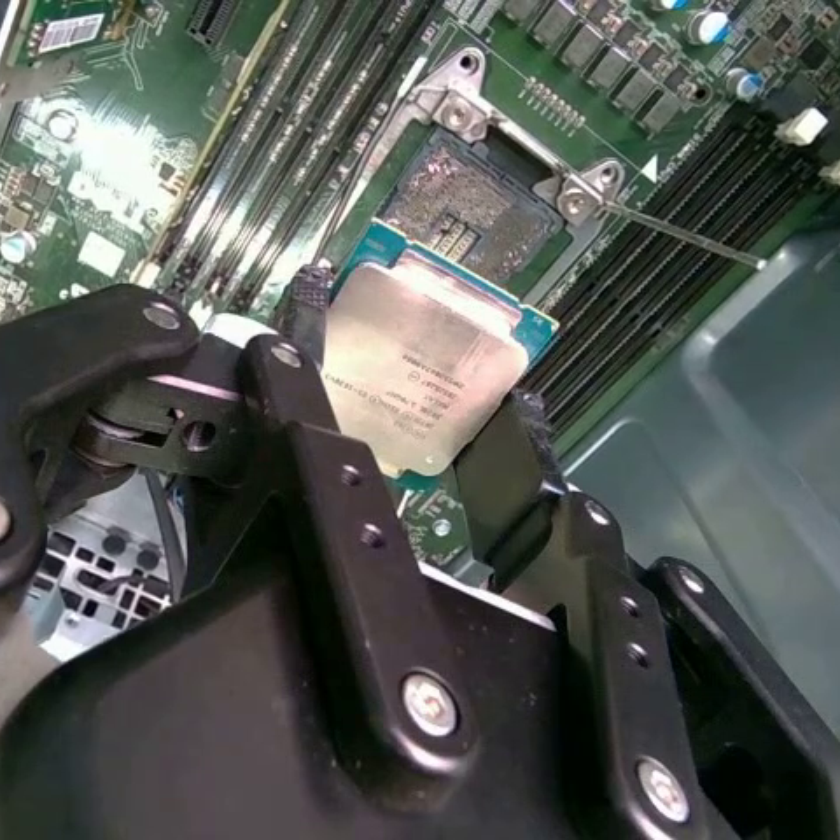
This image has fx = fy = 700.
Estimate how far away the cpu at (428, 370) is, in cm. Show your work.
Real span ≈ 4.3 cm
Opposite edges: (322, 305), (493, 409)
Span in pixels = √((493 − 322)² + (409 − 305)²) = 200 px
Distance from the camera = focal length × real span ÷ span in pixels = 700 × 4.3 ÷ 200 = 15.1 cm
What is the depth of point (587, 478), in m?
0.26
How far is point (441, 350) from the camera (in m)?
0.14
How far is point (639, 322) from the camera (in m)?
0.24
